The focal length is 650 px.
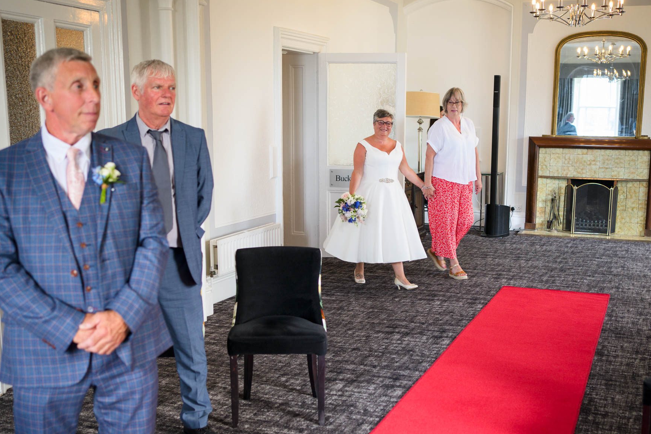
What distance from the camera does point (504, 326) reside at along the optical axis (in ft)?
15.8

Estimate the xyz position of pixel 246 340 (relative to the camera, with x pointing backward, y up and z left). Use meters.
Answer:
(-3.10, -0.59, 0.38)

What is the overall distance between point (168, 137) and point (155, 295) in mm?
951

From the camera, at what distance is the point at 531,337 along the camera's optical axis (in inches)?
179

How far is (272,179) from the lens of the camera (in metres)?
6.42

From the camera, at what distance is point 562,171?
9.10 meters

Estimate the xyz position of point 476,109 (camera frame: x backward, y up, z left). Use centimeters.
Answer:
(-962, 158, -222)

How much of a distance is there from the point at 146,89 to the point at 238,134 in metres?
3.18

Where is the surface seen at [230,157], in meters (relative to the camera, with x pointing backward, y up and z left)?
(-5.69, 0.51, 0.82)

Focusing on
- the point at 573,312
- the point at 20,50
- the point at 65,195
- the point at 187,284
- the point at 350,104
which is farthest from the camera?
the point at 350,104

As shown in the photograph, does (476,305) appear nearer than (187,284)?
No

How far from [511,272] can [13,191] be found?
558 cm

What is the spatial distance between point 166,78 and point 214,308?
10.1ft

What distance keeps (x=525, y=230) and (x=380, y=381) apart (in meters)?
6.11

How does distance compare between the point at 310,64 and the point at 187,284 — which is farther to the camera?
the point at 310,64

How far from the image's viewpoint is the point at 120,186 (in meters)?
1.94

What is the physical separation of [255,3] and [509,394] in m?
4.10

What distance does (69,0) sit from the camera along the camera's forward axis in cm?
397

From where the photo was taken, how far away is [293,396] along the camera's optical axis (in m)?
3.55

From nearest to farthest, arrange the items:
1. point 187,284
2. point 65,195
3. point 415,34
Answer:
point 65,195, point 187,284, point 415,34

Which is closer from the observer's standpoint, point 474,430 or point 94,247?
point 94,247

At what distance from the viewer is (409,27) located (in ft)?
32.3

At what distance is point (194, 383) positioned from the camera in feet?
9.53
